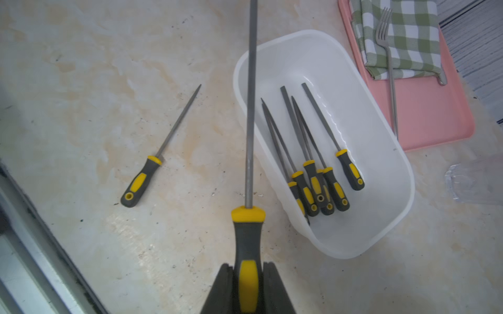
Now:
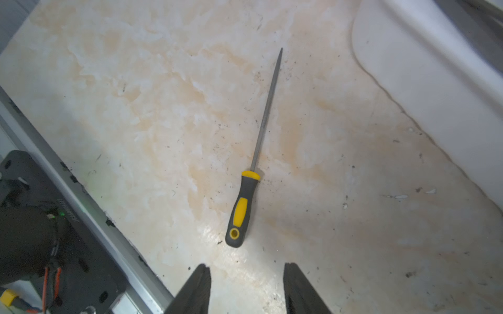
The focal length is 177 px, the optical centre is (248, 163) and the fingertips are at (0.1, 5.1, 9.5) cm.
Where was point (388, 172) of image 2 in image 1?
[242, 179]
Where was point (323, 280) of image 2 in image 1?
[187, 239]
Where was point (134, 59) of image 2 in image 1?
[76, 39]
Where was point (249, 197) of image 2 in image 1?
[148, 174]
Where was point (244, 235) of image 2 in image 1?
[138, 200]
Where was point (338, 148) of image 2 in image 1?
[218, 158]
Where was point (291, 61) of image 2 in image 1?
[205, 95]
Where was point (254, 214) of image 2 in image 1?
[151, 187]
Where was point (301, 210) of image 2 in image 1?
[185, 191]
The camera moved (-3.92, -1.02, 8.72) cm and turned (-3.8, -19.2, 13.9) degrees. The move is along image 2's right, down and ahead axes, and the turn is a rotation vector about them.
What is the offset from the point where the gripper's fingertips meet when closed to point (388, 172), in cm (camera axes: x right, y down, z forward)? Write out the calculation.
Same point in image 1: (242, 179)
Lens distortion: small
Corrected for the turn = (242, 179) rotated by (3.8, 19.2, -13.9) degrees = (305, 161)
Shift in x = 305 - 388 = -83 px
Pixels from centre = 305 - 248 = 57 px
Depth = (focal length × move right - pixels from centre × move ahead) / shift = (177 × (-3.92) - 57 × 8.72) / (-83) = (-693.84 - 497.04) / (-83) = -1190.88 / (-83) = 14.3 cm
Right of the camera = (x - centre x) × depth / focal length = (388 - 248) × 14.3 / 177 = 11.3 cm
Down from the camera = (y - centre y) × depth / focal length = (172 - 163) × 14.3 / 177 = 0.7 cm
From the fingertips = (right, down, depth) - fingertips = (11.3, 0.7, 14.3) - (0.1, 5.1, 9.5) = (11.2, -4.4, 4.8) cm
Between the fingers? no
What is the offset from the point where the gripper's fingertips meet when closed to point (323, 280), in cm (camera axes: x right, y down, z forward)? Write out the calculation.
Same point in image 1: (187, 239)
Lens distortion: small
Corrected for the turn = (187, 239) rotated by (3.8, 19.2, -13.9) degrees = (266, 227)
Shift in x = 266 - 323 = -57 px
Pixels from centre = 266 - 248 = 18 px
Depth = (focal length × move right - pixels from centre × move ahead) / shift = (177 × (-3.92) - 18 × 8.72) / (-57) = (-693.84 - 156.96) / (-57) = -850.8 / (-57) = 14.9 cm
Right of the camera ≈ 6.3 cm
Down from the camera ≈ 9.2 cm
From the fingertips = (right, down, depth) - fingertips = (6.3, 9.2, 14.9) - (0.1, 5.1, 9.5) = (6.2, 4.1, 5.4) cm
Between the fingers? no
